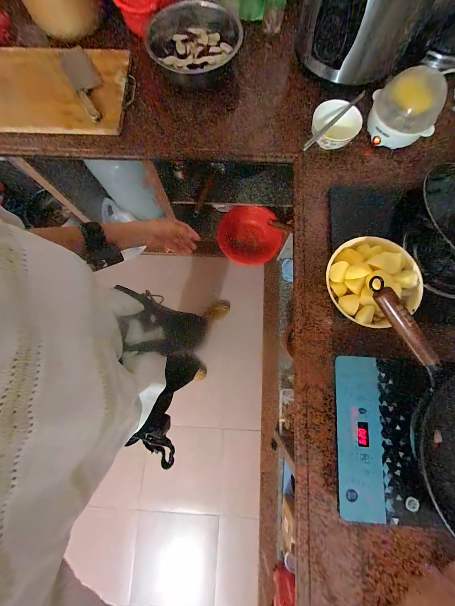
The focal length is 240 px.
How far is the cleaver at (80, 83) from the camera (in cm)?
65.2
